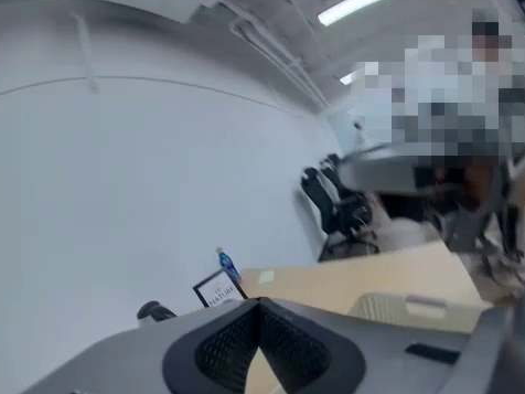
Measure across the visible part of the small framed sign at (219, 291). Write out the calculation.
Actual size: about 15.0 cm
Opposite edges: (203, 303), (235, 281)
Size in pixels = sqrt((235 - 203)^2 + (303 - 281)^2) = 39 px
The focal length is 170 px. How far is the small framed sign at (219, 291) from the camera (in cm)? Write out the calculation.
Depth = focal length * actual size / size in pixels = 170 * 15.0 / 39 = 65.4 cm
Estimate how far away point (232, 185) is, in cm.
118.8
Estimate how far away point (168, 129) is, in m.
0.879
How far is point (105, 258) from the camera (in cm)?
52.5
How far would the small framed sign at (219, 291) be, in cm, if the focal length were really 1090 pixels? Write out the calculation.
Depth = focal length * actual size / size in pixels = 1090 * 15.0 / 39 = 419.2 cm
